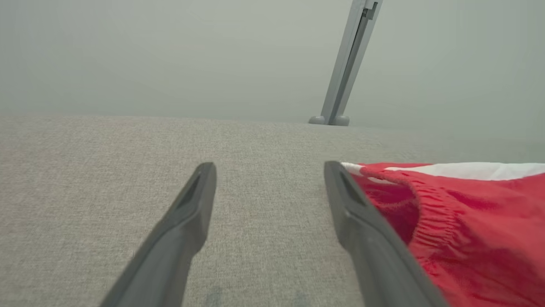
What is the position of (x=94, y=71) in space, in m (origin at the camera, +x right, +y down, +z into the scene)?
(-0.353, -0.164, 0.538)

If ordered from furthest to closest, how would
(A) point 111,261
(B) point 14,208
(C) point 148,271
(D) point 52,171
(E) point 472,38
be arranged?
(E) point 472,38 > (D) point 52,171 > (B) point 14,208 > (A) point 111,261 > (C) point 148,271

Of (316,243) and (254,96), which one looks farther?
(254,96)

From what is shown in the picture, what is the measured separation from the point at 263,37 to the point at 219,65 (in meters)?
0.109

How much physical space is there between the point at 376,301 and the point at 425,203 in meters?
0.118

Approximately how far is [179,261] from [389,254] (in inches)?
2.03

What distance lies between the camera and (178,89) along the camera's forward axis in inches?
23.20

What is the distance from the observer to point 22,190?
195 millimetres

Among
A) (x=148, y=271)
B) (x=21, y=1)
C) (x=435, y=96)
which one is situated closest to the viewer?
(x=148, y=271)

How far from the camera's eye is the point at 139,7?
488mm

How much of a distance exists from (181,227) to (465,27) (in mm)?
781

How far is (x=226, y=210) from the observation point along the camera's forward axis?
8.00 inches

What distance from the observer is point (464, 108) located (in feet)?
2.449

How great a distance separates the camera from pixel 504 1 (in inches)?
22.98

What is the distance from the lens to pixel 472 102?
2.425ft

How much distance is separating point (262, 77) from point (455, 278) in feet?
1.722

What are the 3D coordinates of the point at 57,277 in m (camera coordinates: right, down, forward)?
(-0.118, 0.068, 0.147)

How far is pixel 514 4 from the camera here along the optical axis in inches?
23.29

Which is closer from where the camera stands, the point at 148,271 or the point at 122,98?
the point at 148,271

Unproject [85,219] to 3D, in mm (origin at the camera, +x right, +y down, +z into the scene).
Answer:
(-124, 44, 181)

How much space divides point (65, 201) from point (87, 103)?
1.549ft

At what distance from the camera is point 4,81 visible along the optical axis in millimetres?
517

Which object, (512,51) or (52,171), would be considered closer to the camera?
(52,171)
